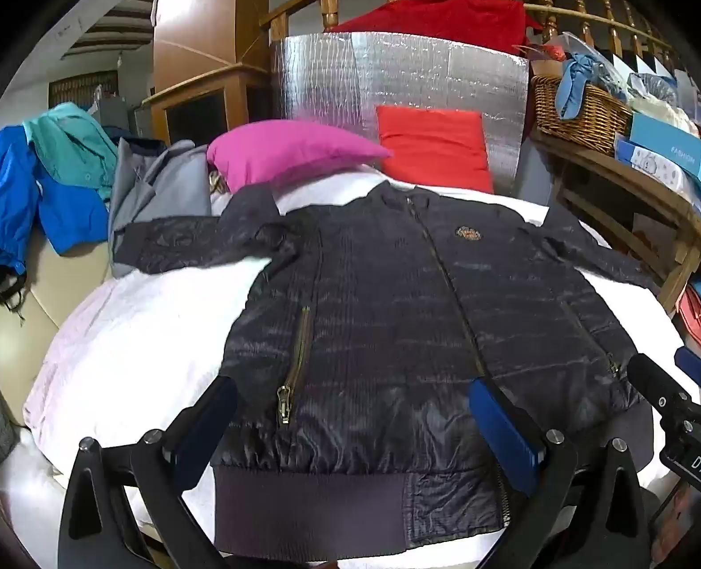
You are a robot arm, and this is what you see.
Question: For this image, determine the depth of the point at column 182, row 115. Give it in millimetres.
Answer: 727

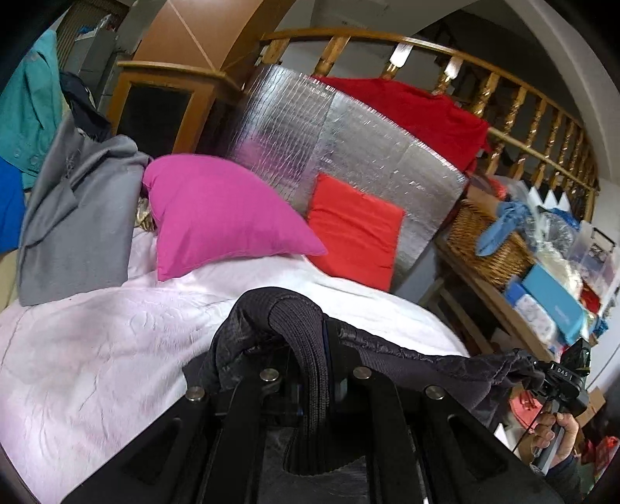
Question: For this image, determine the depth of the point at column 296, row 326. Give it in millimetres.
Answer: 105

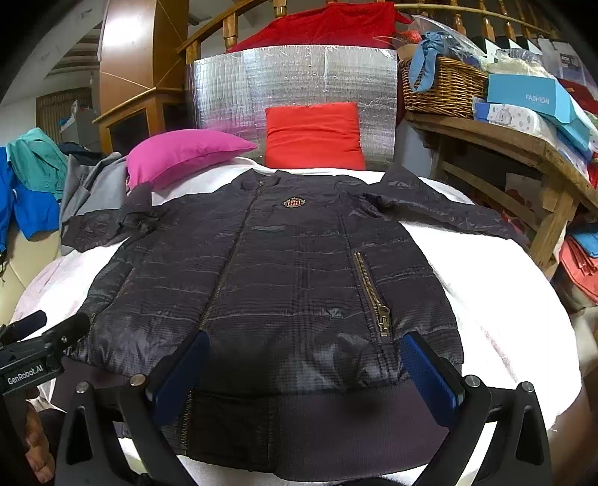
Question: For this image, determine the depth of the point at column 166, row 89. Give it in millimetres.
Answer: 665

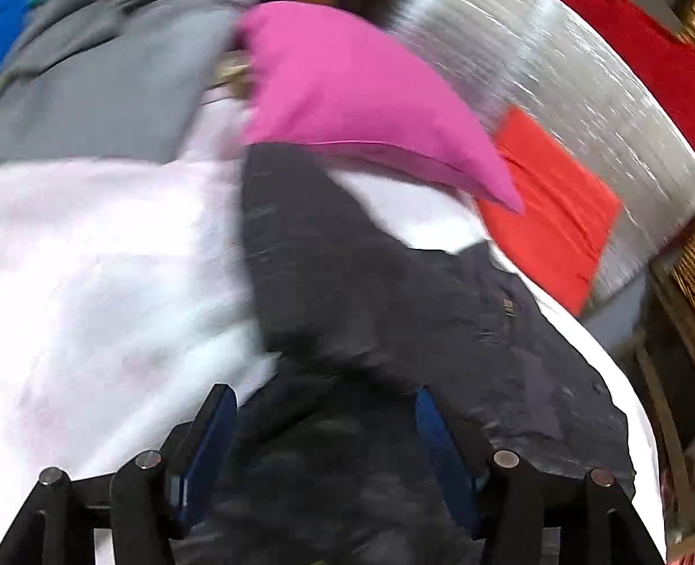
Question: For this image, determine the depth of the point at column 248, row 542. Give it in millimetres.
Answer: 121

